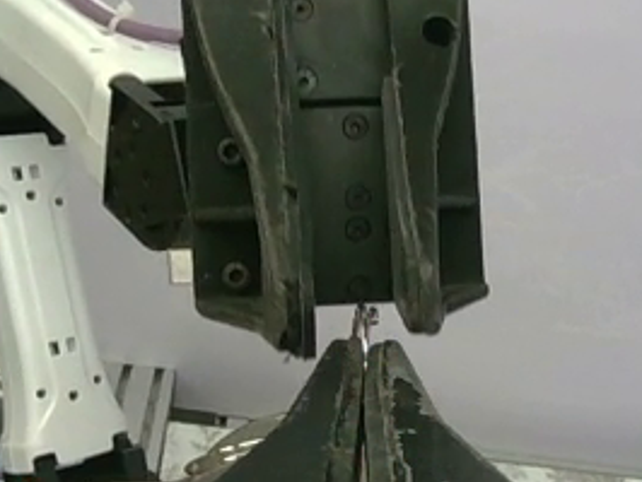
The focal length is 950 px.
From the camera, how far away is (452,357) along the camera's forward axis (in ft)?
2.981

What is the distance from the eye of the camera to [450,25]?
0.214m

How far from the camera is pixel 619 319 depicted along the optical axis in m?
0.896

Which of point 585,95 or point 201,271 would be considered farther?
point 585,95

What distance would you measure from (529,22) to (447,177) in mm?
582

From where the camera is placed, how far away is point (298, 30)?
23.2cm

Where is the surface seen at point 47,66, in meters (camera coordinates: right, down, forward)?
(-0.127, -0.082, 0.448)

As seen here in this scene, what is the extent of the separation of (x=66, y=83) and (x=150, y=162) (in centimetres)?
9.8

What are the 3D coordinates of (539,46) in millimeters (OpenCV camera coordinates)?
(182, -162, 779)

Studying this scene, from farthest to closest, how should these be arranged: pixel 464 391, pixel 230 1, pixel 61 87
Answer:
pixel 464 391, pixel 61 87, pixel 230 1

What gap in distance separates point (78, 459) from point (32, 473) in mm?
26

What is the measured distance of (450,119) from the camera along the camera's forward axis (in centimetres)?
22.8

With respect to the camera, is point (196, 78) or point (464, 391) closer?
point (196, 78)

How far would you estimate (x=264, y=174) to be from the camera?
18.6 centimetres

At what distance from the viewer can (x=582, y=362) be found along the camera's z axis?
915 mm

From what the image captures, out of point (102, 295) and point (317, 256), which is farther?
point (102, 295)

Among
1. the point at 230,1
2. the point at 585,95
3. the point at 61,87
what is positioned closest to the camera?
the point at 230,1

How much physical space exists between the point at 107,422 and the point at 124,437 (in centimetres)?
1.3

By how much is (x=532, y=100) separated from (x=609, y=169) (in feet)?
0.327

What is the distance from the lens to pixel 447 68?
0.207m

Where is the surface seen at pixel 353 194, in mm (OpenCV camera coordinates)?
(8, -11, 229)

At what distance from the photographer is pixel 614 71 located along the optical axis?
2.589 ft

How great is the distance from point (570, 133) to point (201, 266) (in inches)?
25.20
